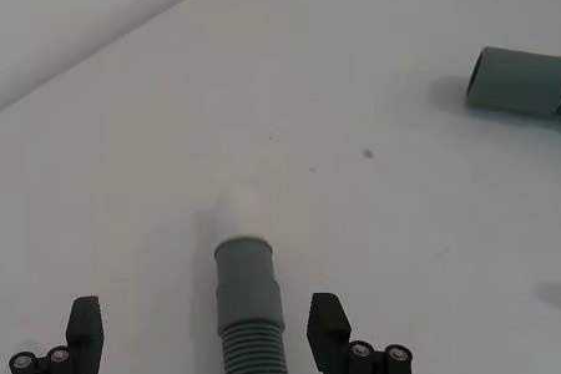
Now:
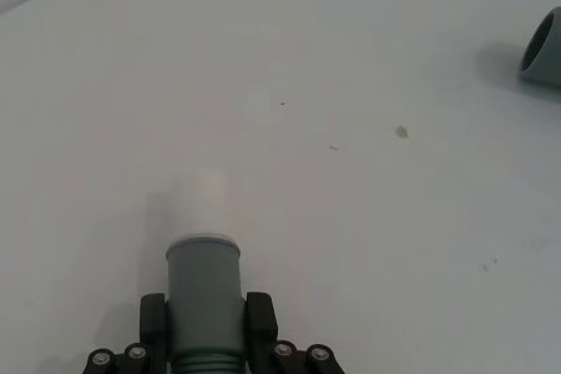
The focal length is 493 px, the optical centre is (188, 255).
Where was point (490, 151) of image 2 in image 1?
[437, 165]
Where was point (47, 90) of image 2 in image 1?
[84, 142]
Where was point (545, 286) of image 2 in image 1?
[482, 266]
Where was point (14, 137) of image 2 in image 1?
[60, 180]
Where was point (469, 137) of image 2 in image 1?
[420, 155]
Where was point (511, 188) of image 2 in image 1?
[454, 193]
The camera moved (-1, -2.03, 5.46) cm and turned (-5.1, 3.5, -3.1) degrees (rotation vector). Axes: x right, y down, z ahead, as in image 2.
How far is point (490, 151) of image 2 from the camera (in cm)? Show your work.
Match in image 1: (437, 165)
Lens distortion: small
Without the rotation = (437, 165) rotated by (5.1, -3.5, 3.1) degrees = (410, 135)
Shift in x = 410 - 490 = -80 px
Pixels from centre = 410 - 188 = 222 px
Depth = (focal length × move right - pixels from centre × move ahead) / shift = (493 × (-1) - 222 × 5.46) / (-80) = (-493 - 1212.12) / (-80) = -1705.12 / (-80) = 21.3 cm
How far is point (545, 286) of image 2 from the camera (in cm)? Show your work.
Match in image 1: (482, 266)
Lens distortion: small
Without the rotation = (482, 266) rotated by (5.1, -3.5, 3.1) degrees = (443, 237)
Shift in x = 443 - 545 = -102 px
Pixels from centre = 443 - 188 = 255 px
Depth = (focal length × move right - pixels from centre × move ahead) / shift = (493 × (-1) - 255 × 5.46) / (-102) = (-493 - 1392.3) / (-102) = -1885.3 / (-102) = 18.5 cm
